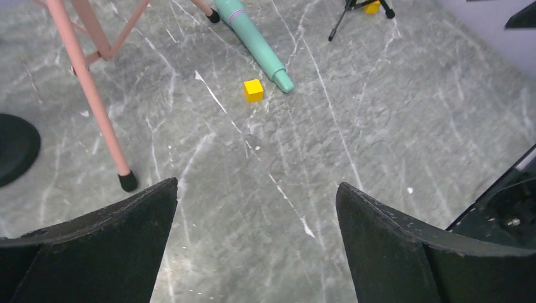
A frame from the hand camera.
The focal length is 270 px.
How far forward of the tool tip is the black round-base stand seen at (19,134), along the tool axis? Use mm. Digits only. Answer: 162
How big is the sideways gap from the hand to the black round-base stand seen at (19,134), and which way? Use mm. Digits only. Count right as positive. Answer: -326
